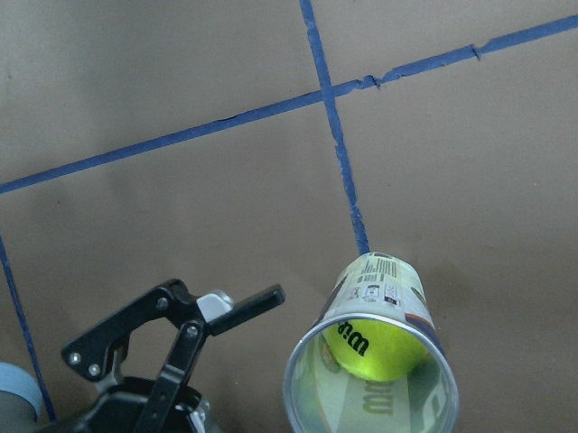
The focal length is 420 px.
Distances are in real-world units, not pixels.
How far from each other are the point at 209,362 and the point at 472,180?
31.2 centimetres

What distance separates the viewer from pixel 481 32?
34.3cm

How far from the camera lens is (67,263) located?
458mm

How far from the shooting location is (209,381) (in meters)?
0.44

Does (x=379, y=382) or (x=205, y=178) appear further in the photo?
(x=205, y=178)

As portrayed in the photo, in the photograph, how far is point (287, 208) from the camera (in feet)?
1.30

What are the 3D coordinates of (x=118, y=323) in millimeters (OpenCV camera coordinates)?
(-111, 70, 270)

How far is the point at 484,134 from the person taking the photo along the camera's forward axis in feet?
1.16

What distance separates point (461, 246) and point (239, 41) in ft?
0.90

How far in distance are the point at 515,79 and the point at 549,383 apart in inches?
10.45

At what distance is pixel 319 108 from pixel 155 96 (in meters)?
0.16

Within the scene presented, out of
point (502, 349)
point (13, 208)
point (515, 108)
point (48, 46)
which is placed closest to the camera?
point (515, 108)

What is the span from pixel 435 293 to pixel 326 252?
10.5 centimetres

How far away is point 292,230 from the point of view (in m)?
0.40

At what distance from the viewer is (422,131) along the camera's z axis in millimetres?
363

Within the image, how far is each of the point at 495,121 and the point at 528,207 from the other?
78 mm

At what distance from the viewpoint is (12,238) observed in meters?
0.47

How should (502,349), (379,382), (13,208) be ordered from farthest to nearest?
(13,208) > (502,349) > (379,382)

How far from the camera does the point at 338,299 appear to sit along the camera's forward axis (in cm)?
27.1

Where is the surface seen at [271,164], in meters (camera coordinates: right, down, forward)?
(-0.018, -0.048, 0.395)

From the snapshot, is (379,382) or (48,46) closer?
(379,382)

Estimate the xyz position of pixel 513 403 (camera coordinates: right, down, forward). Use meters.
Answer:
(0.202, 0.171, 0.376)

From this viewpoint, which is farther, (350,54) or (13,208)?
(13,208)
